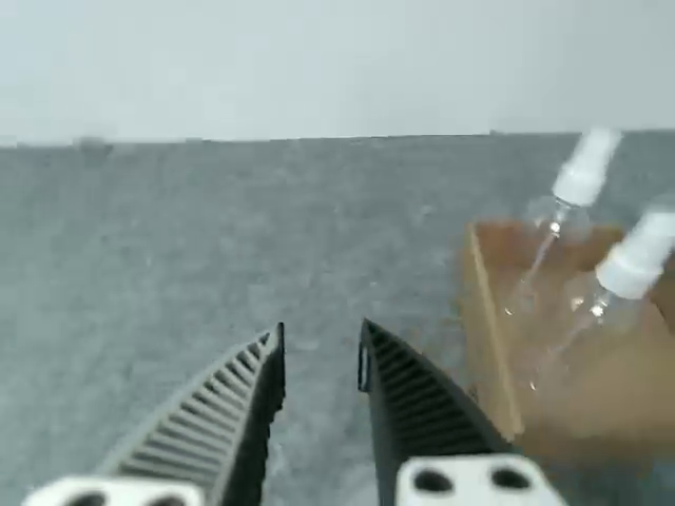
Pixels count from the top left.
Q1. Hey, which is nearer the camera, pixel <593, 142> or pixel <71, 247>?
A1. The closer one is pixel <593, 142>.

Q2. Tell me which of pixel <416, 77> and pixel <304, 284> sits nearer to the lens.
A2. Going with pixel <304, 284>.

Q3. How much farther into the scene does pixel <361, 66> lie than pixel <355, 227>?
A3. Depth difference is 77 millimetres.

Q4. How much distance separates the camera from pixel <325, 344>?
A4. That's 372 millimetres.

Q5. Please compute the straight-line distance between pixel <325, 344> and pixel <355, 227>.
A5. About 127 millimetres apart.

